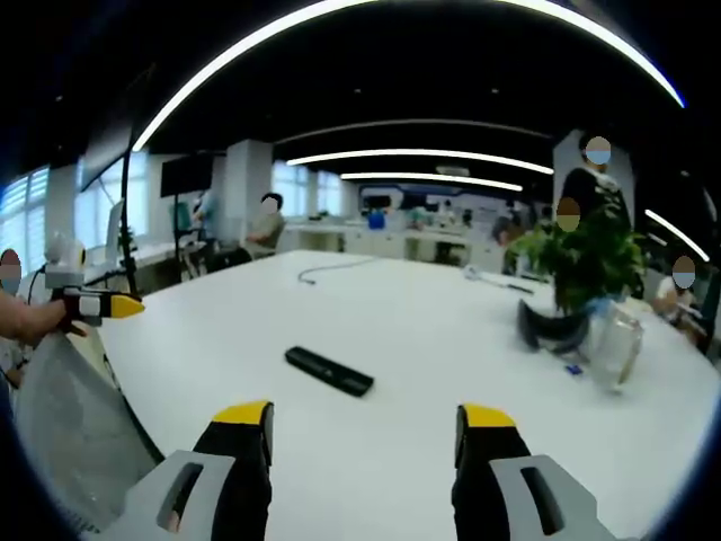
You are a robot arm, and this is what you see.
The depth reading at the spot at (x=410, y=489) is 16cm.
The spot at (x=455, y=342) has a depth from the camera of 44cm.
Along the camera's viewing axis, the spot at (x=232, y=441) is 7cm out.
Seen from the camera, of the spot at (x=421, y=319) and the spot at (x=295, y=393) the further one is the spot at (x=421, y=319).
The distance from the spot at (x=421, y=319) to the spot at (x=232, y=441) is 50cm.
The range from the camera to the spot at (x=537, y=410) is 24cm.
